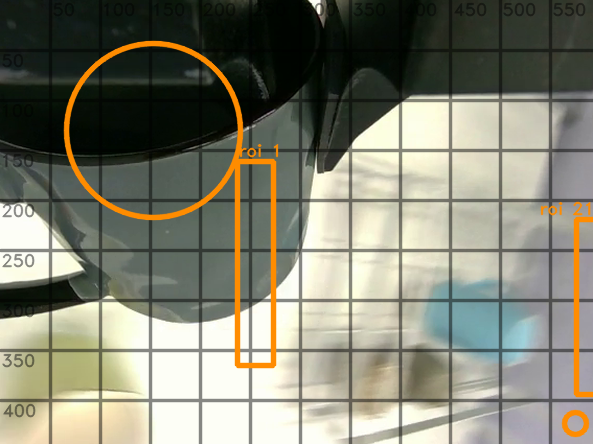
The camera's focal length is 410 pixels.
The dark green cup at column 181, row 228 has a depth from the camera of 3.8 in.
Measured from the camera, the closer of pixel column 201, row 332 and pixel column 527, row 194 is pixel column 201, row 332.
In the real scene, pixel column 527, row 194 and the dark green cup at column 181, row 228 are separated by 28.7 in, point to point.
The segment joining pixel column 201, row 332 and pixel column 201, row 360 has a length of 1.2 in.
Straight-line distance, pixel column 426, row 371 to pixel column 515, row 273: 13.7 in.
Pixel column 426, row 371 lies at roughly 18.4 in from the camera.
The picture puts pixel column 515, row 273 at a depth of 27.9 in.
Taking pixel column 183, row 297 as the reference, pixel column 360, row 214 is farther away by 13.8 in.
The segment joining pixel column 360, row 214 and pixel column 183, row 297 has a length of 14.5 in.
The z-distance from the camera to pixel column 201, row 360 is 15.6 in.
